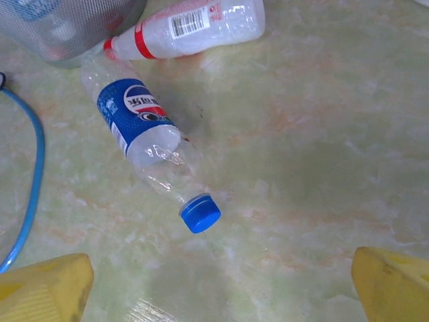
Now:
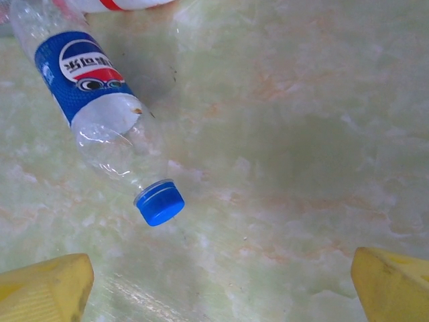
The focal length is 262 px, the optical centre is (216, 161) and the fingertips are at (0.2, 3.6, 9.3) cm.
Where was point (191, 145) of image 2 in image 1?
[217, 170]
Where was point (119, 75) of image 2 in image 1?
[165, 112]
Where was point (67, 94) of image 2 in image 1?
[129, 122]
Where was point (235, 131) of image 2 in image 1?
[254, 158]
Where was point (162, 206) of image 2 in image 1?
[203, 216]
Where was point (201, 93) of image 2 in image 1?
[224, 127]
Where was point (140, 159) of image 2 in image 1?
[182, 176]
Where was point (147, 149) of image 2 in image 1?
[189, 168]
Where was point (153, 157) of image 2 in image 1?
[192, 176]
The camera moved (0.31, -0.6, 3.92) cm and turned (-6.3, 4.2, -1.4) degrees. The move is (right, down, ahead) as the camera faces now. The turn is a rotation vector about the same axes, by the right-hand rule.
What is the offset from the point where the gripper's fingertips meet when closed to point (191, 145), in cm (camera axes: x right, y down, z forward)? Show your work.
Same point in image 1: (217, 170)
Lens distortion: small
Corrected for the turn = (217, 170) rotated by (6.3, -4.2, 1.4) degrees = (198, 141)
Parallax in x = 198 - 191 = 7 px, too small to triangulate
Estimated depth: about 22.4 cm
Right of the camera = (x - centre x) * depth / focal length = (191 - 216) * 22.4 / 262 = -2.1 cm
Down from the camera = (y - centre y) * depth / focal length = (145 - 161) * 22.4 / 262 = -1.4 cm
Offset = (right, down, depth) - fingertips = (-2.1, -1.4, 22.4) - (0.2, 3.6, 9.3) = (-2.3, -5.0, 13.1) cm
Would the fingertips close on that exact spot? no
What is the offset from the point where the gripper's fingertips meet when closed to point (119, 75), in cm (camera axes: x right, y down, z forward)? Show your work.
Same point in image 1: (165, 112)
Lens distortion: too large to triangulate
Estimated depth: about 21.5 cm
Right of the camera = (x - centre x) * depth / focal length = (119 - 216) * 21.5 / 262 = -8.0 cm
Down from the camera = (y - centre y) * depth / focal length = (75 - 161) * 21.5 / 262 = -7.1 cm
Offset = (right, down, depth) - fingertips = (-8.0, -7.1, 21.5) - (0.2, 3.6, 9.3) = (-8.2, -10.7, 12.2) cm
Would the fingertips close on that exact spot? no
